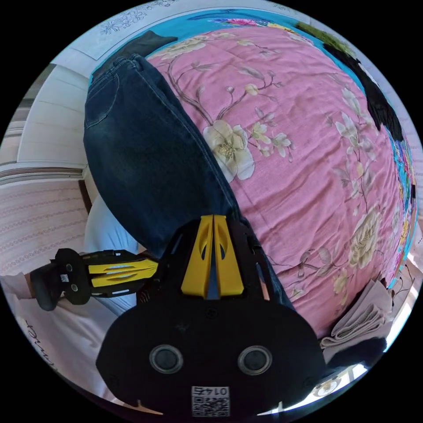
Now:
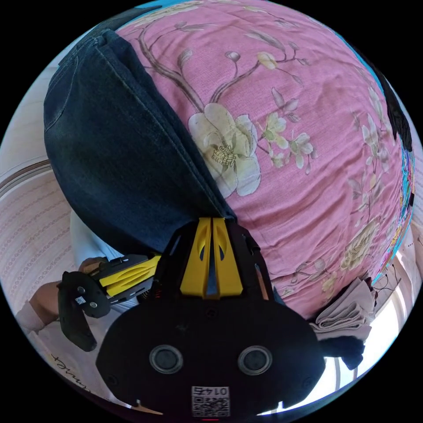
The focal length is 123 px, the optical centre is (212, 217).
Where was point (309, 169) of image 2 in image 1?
[292, 158]
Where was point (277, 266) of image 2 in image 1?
[280, 252]
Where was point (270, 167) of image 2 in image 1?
[260, 156]
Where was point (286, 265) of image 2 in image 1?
[289, 250]
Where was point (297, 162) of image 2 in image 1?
[280, 152]
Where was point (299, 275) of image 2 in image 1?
[305, 268]
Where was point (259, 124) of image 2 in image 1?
[248, 129]
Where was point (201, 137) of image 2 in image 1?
[211, 140]
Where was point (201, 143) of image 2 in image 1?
[211, 144]
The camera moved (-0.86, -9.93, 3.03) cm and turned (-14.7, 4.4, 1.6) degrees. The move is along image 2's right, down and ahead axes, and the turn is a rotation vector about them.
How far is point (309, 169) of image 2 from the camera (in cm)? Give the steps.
In image 1: (292, 158)
Lens distortion: too large to triangulate
Depth: about 14.8 cm
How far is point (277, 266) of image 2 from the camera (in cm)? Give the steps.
In image 1: (280, 252)
Lens distortion: too large to triangulate
Depth: about 24.1 cm
